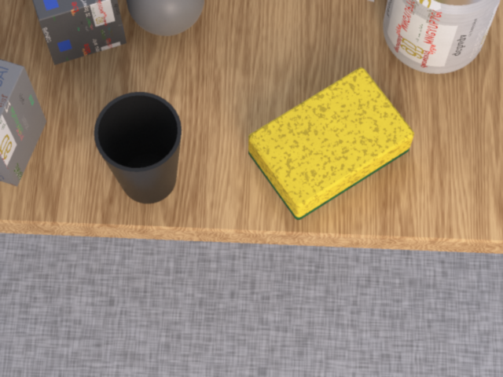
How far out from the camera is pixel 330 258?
5.310ft

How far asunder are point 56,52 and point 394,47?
0.937ft

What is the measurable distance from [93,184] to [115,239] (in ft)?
2.303

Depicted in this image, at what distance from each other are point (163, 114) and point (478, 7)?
0.255 metres

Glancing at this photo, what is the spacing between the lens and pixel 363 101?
0.924 metres

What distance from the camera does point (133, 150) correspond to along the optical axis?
3.047 ft

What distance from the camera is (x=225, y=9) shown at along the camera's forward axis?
99.5cm

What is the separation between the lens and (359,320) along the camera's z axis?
5.202 feet

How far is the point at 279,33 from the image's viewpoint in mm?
986

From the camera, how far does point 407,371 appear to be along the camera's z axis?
5.116 ft

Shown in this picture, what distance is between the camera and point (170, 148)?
908 mm

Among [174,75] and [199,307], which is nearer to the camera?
[174,75]

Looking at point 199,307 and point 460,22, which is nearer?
point 460,22

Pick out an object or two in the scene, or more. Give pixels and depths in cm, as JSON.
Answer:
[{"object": "sponge", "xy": [329, 143], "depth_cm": 91.1}]

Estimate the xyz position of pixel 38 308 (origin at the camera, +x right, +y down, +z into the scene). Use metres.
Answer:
(-0.298, 0.168, 1.593)

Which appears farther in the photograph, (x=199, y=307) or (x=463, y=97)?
(x=199, y=307)

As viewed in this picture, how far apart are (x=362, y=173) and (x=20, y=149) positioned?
0.277m

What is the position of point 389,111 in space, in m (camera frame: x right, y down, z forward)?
(0.112, -0.063, 0.921)
